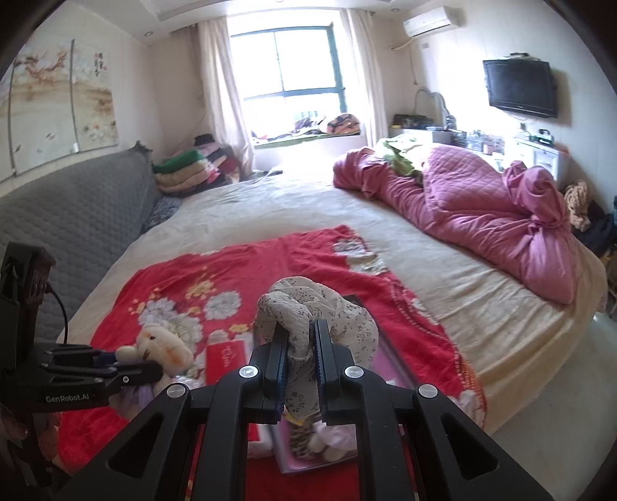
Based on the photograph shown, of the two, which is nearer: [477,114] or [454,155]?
[454,155]

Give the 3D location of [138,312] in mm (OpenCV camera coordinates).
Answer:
(-504, 149, 587)

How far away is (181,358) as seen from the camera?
0.605 feet

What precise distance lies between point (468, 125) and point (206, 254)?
284.5 centimetres

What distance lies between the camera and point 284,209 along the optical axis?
1.106 m

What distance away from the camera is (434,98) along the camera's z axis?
2226 millimetres

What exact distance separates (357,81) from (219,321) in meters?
3.285

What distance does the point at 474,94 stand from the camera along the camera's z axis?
5.057ft

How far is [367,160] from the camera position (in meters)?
1.070

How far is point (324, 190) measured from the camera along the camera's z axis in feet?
4.182

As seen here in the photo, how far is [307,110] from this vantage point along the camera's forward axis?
313.8 cm

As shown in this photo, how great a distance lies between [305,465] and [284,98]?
12.789ft

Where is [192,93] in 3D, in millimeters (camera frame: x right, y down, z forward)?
(-1377, -2096, 2139)

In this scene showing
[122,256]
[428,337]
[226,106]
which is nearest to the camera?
[428,337]

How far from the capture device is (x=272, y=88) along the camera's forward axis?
112.20 inches

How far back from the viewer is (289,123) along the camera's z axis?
124.99 inches

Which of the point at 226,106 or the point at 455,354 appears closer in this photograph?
the point at 455,354

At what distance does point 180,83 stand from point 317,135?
6.420 feet

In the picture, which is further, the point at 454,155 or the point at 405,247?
the point at 454,155

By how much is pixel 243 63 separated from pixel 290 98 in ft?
3.151

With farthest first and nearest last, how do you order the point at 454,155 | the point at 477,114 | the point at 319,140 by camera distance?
the point at 319,140, the point at 477,114, the point at 454,155

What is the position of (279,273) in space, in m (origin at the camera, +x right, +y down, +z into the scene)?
(-0.067, 0.025, 0.661)

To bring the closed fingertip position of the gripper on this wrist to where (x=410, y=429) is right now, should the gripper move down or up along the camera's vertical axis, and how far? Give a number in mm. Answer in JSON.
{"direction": "down", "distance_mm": 18}

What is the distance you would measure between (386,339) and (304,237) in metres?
0.497

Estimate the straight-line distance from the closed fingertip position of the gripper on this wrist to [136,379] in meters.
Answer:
0.146

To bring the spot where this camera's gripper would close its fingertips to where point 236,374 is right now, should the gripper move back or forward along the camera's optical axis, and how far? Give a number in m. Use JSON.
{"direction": "back", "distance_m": 0.054}

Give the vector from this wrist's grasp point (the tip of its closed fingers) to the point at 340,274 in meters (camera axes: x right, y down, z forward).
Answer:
(0.088, -0.010, 0.453)
